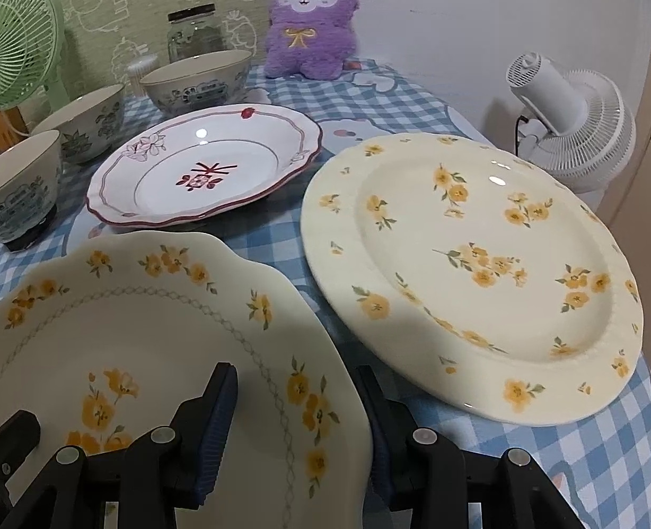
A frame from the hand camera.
Is the surface at [223, 308] more in the foreground than the surface at [418, 40]? Yes or no? Yes
Work out which of the surface at [324, 181] and the surface at [158, 186] is closer to the camera. The surface at [324, 181]
Roughly how far is the surface at [315, 170] from the surface at [418, 40] in the actual scene? 48.8 centimeters
I want to know how far the surface at [315, 170] is from the camera. 24.2 centimeters
